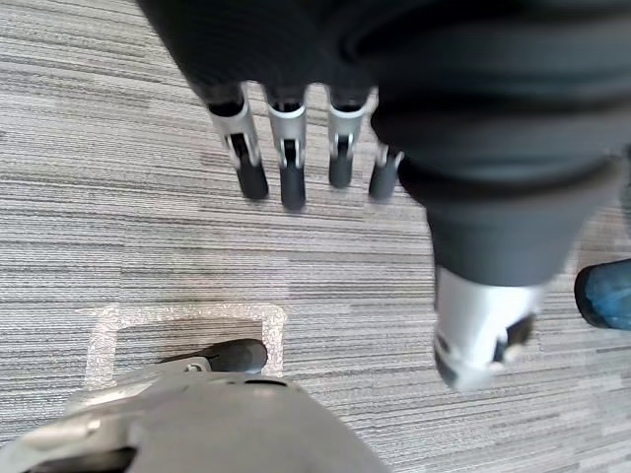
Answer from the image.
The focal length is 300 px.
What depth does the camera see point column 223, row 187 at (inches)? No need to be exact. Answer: It's roughly 23 in from the lens.
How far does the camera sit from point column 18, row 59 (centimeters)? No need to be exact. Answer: I'd say 51 cm.
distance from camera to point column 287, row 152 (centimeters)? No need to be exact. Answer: Estimated at 15 cm.
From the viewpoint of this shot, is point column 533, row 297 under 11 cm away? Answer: yes
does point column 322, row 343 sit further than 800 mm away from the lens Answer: no
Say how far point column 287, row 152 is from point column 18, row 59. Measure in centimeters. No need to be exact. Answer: ~69 cm
